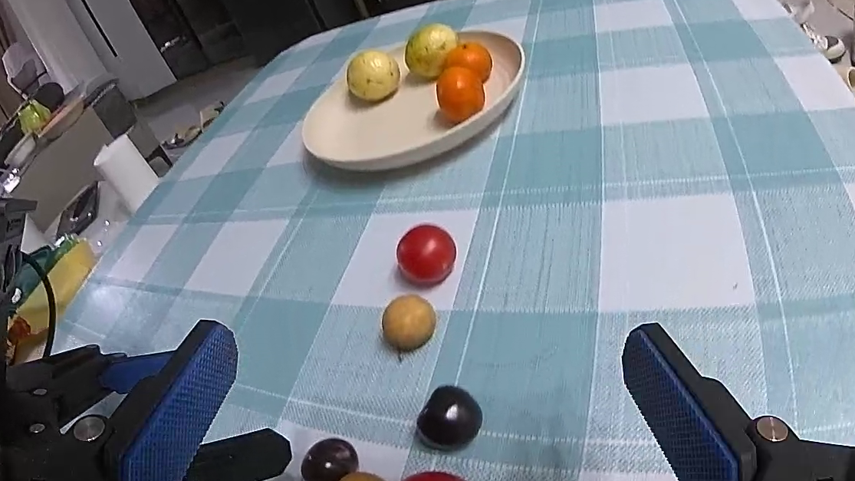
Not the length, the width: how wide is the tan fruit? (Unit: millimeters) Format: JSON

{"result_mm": 26}

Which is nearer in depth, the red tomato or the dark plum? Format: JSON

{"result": "dark plum"}

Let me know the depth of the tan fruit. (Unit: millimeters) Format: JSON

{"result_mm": 215}

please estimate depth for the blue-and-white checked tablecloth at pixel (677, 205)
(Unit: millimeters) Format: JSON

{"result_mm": 231}

